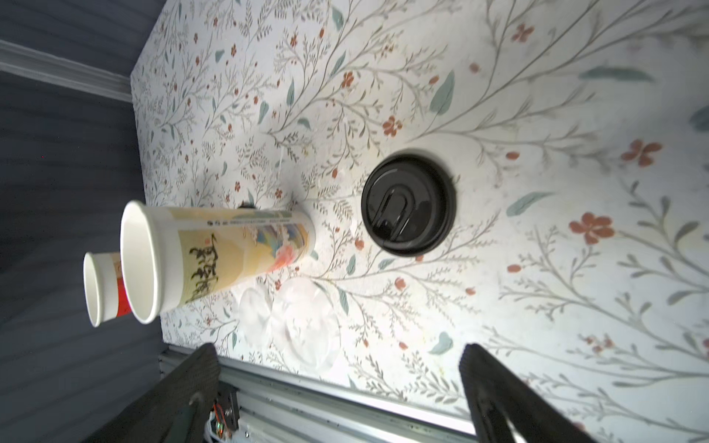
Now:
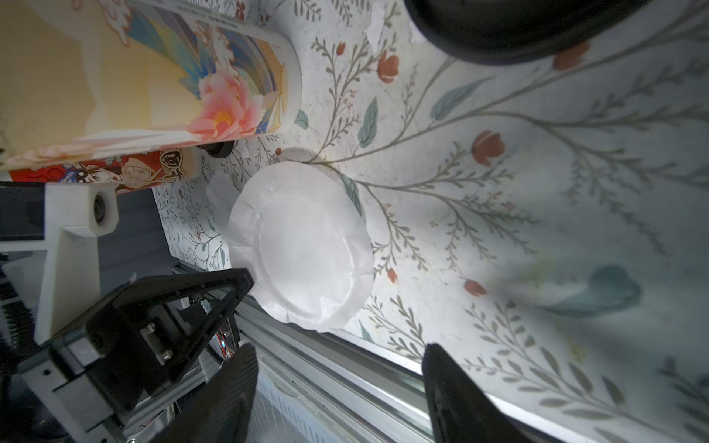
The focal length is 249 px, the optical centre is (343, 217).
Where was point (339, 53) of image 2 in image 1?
[336, 230]
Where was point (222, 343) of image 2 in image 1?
[220, 424]
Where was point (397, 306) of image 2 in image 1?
[369, 361]
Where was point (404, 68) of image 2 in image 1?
[366, 245]
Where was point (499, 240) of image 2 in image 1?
[409, 321]
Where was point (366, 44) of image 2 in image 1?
[349, 231]
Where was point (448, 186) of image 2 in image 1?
[388, 297]
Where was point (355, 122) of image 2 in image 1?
[344, 262]
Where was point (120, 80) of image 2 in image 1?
[251, 259]
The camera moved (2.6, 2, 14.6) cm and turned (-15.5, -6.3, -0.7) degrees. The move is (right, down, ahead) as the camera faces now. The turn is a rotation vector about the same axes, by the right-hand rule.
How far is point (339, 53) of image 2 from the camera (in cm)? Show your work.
Same point in image 1: (336, 230)
Lens distortion: small, but non-square pixels can throw off triangulation
Depth by eye: about 13.5 cm
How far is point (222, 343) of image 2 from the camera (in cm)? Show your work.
Same point in image 1: (220, 424)
Lens distortion: small, but non-square pixels can throw off triangulation
Depth by eye: about 41.6 cm
